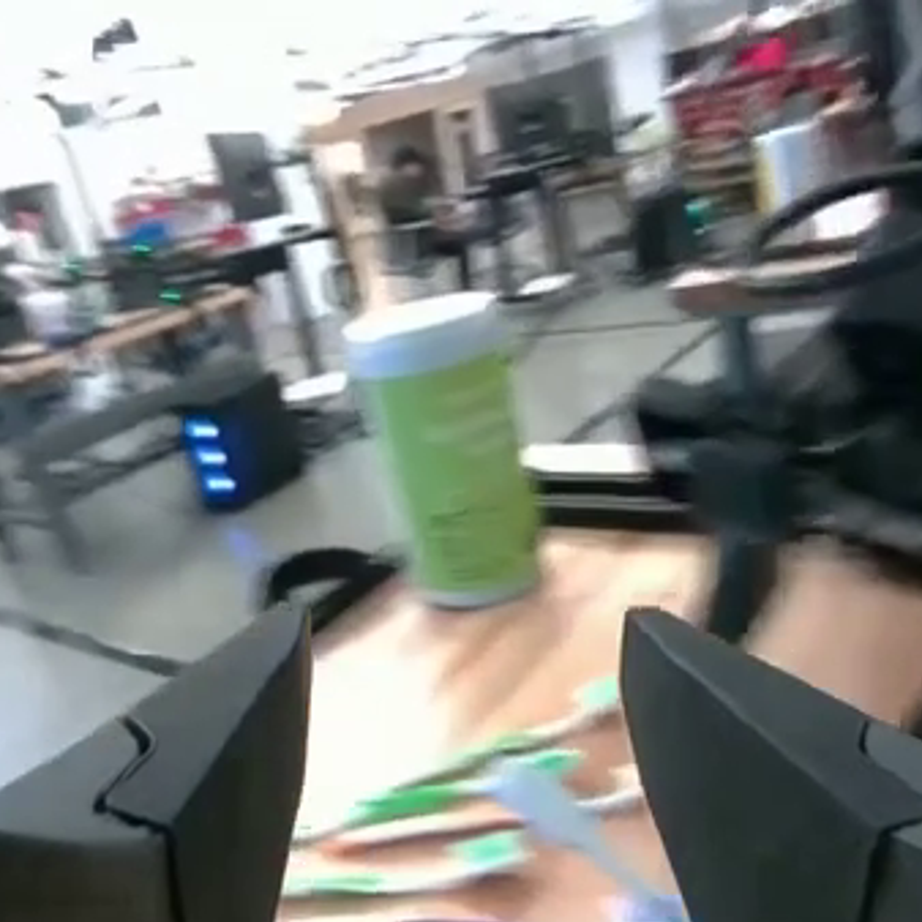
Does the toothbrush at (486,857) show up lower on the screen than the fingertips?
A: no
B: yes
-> B
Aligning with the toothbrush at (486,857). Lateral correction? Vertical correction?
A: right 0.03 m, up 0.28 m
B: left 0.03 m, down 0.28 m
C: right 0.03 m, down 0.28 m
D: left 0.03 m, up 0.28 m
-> C
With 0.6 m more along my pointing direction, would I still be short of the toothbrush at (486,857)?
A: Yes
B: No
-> B
